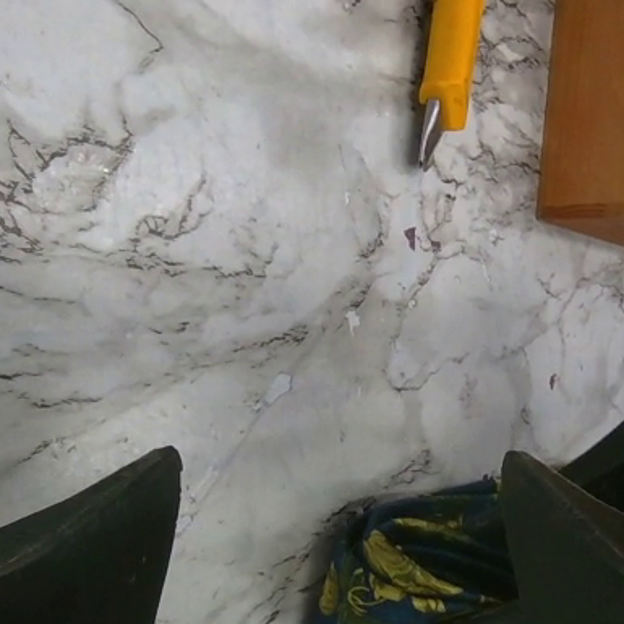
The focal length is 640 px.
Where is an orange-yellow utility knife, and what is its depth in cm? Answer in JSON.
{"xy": [454, 93], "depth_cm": 23.3}
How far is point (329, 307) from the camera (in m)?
0.227
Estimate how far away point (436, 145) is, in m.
0.261
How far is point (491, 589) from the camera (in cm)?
22.4
